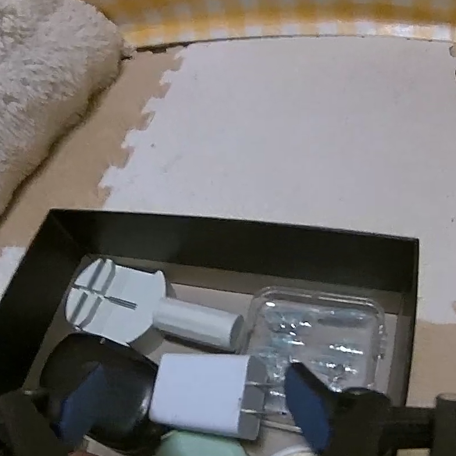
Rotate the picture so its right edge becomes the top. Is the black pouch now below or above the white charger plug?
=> below
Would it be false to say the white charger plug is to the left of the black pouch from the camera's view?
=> yes
